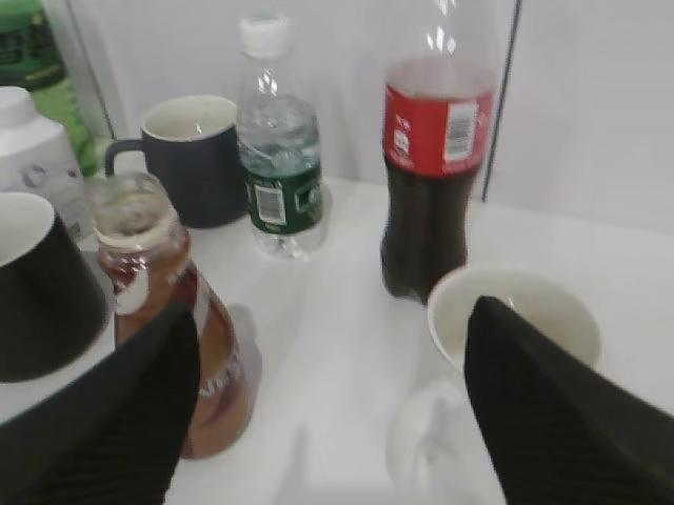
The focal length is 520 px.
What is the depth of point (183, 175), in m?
0.40
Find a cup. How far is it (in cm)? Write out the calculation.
Location: (53, 299)
Opposite edges: (53, 207), (53, 369)
Size in pixels = 369 - 207 = 162 px
Actual size: about 9.8 cm
Distance from the camera = focal length * actual size / size in pixels = 520 * 9.8 / 162 = 31.5 cm
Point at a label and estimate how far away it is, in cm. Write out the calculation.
Location: (434, 137)
Opposite edges: (385, 129), (488, 135)
Size in pixels = sqrt((488 - 385)^2 + (135 - 129)^2) = 103 px
Actual size: about 5.6 cm
Distance from the camera = focal length * actual size / size in pixels = 520 * 5.6 / 103 = 28.3 cm
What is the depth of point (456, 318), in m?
0.27
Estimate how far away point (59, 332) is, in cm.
31.0
